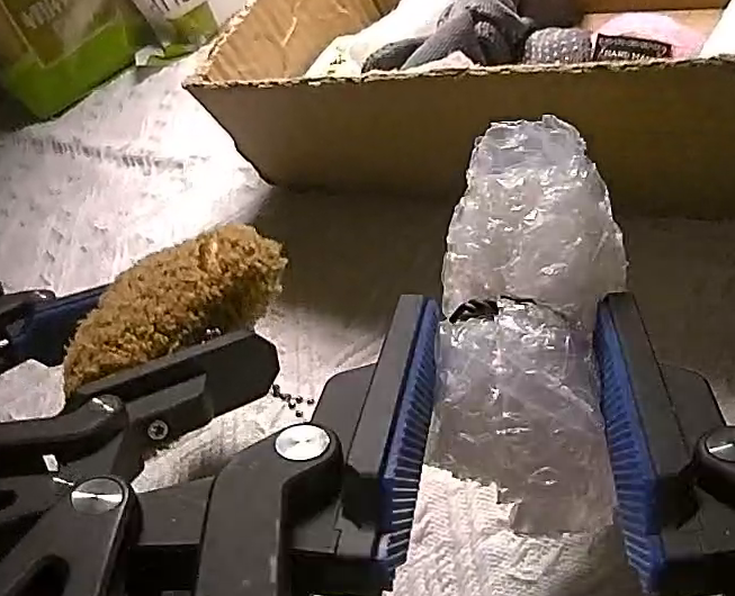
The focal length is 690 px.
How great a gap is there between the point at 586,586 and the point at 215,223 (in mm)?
218

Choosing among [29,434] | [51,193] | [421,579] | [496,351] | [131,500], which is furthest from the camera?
[51,193]

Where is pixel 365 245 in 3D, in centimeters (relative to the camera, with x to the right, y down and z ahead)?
(-0.1, -1.9, 25.1)

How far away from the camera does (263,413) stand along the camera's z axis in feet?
0.744

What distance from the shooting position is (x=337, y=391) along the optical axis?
103mm

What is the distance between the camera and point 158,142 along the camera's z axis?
0.377 metres

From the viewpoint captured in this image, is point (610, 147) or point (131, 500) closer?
point (131, 500)

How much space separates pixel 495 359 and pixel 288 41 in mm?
224

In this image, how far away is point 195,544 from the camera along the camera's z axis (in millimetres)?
79

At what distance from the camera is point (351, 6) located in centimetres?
31.0

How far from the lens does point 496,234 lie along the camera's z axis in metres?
0.118

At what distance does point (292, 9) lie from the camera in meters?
0.286

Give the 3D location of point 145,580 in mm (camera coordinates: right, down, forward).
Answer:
(-29, 36, 79)

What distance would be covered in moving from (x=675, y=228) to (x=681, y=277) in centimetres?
1.8

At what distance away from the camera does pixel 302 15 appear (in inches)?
11.45

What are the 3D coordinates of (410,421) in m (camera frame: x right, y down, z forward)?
(0.005, 0.017, 0.096)

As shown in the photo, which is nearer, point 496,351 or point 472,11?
point 496,351

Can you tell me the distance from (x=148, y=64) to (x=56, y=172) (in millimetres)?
98

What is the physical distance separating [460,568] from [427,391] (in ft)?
0.265

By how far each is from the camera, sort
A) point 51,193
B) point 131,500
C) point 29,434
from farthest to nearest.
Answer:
1. point 51,193
2. point 29,434
3. point 131,500

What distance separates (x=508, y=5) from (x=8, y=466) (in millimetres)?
198

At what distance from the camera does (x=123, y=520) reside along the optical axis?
7.7 cm
